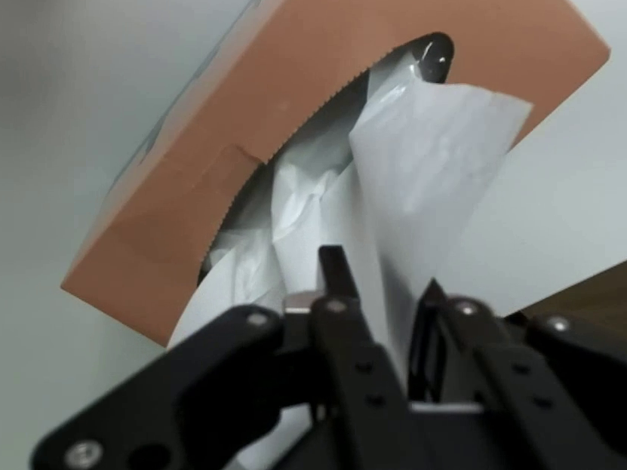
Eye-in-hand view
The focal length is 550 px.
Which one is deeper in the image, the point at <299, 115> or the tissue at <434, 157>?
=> the point at <299, 115>
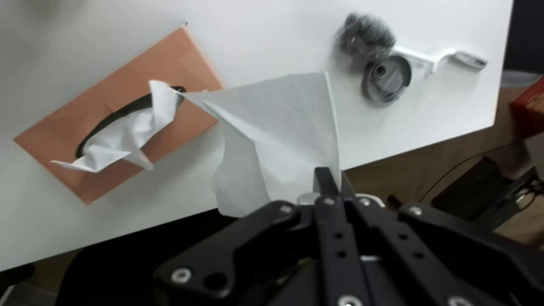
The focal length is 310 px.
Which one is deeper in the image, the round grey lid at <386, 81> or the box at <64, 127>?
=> the round grey lid
